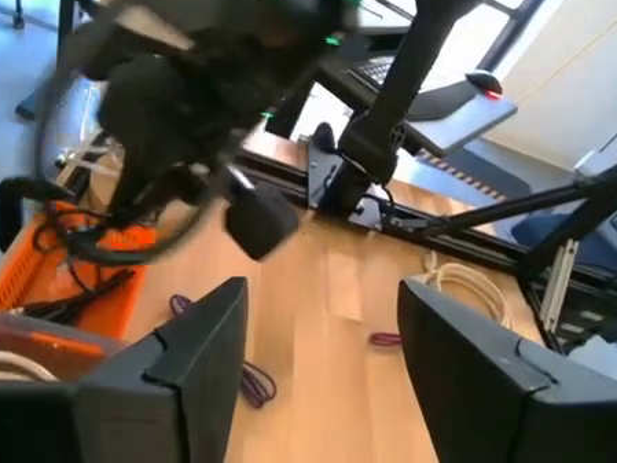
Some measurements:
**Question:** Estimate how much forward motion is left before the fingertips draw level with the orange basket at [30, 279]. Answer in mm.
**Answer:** 293 millimeters

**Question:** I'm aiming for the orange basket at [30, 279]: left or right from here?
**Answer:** left

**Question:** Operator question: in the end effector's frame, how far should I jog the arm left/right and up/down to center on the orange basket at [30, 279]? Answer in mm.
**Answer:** left: 258 millimeters, down: 149 millimeters

